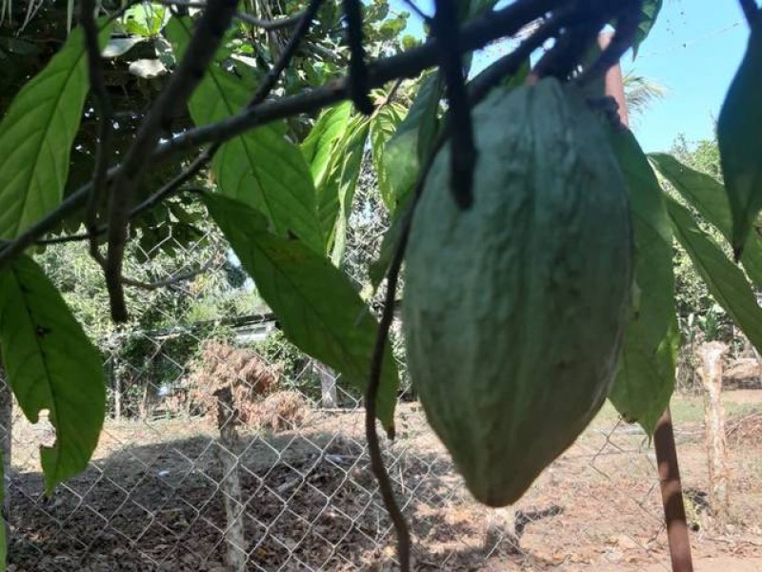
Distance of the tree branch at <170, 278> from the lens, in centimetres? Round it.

88

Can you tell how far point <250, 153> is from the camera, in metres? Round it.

0.73

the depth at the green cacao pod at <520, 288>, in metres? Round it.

0.47

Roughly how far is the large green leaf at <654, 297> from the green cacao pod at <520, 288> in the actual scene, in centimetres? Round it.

21

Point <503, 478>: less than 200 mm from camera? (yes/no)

No.

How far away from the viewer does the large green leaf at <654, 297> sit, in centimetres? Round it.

66

